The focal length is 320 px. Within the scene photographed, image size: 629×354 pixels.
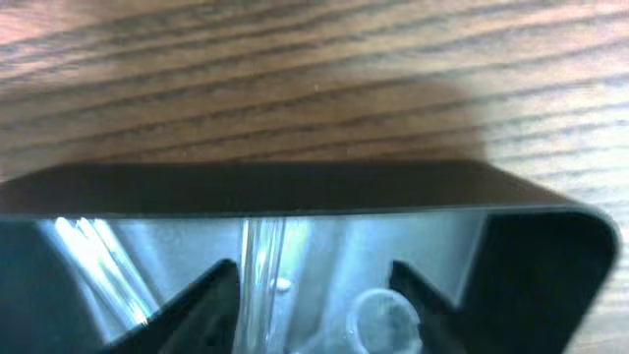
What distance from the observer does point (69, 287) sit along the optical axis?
12.7 cm

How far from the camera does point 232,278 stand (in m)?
0.088

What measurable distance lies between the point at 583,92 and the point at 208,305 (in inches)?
5.27

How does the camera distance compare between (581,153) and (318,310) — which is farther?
(318,310)

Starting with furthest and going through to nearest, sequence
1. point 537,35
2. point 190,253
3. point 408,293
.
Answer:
point 190,253 → point 537,35 → point 408,293

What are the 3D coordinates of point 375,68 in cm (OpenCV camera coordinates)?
(2.0, -3.5, 10.0)

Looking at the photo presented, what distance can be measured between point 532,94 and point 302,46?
0.078 meters

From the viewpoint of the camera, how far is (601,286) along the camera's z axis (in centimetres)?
8.6

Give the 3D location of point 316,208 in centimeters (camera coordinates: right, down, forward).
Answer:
(0.1, 0.7, 7.5)

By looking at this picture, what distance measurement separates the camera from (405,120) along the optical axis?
108 mm

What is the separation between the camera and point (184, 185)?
0.090 m

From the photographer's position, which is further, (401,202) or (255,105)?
(255,105)

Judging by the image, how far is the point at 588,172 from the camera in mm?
122

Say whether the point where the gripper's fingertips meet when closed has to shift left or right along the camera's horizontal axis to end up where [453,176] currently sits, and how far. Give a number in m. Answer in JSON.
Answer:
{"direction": "right", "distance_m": 0.044}

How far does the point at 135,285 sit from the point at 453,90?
0.142 m

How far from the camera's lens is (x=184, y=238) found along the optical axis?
0.125 meters

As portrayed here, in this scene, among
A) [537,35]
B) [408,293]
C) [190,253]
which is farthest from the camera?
[190,253]

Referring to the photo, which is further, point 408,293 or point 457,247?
point 457,247

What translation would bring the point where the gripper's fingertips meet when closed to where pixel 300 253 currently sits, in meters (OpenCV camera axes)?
(-0.005, -0.001, 0.031)

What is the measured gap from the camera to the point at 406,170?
0.351ft

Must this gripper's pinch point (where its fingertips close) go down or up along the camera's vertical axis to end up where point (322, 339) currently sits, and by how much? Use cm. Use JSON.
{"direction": "down", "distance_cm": 4.5}

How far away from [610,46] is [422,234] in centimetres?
8.7

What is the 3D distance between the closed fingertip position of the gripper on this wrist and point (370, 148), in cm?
4.7

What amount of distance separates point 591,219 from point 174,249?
0.447 feet

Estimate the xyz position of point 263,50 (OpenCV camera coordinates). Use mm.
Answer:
(-15, -39, 96)

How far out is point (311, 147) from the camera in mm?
110
